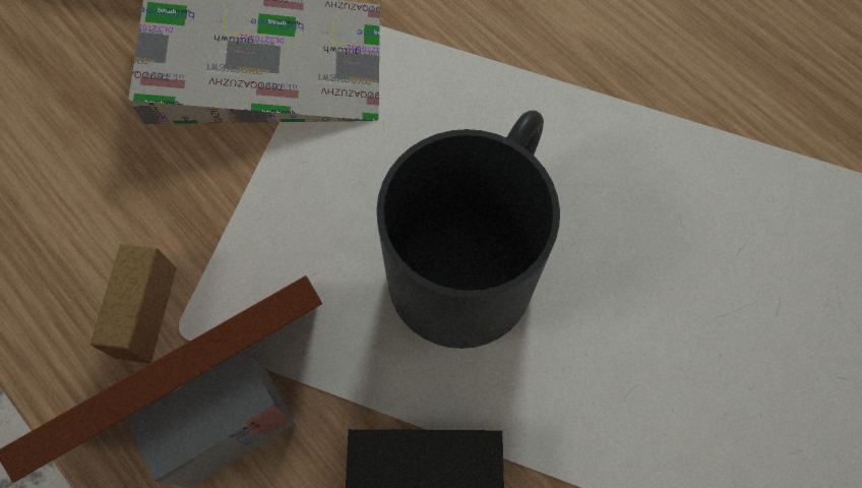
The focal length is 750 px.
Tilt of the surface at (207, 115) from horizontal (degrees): 90
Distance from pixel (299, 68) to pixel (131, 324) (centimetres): 17.4
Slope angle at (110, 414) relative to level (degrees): 19
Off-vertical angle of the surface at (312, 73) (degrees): 79
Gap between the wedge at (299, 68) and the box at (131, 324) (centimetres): 8.6
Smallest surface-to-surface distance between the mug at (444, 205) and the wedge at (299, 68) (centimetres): 6.6
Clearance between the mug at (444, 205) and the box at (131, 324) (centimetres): 11.2
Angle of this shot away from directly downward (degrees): 21
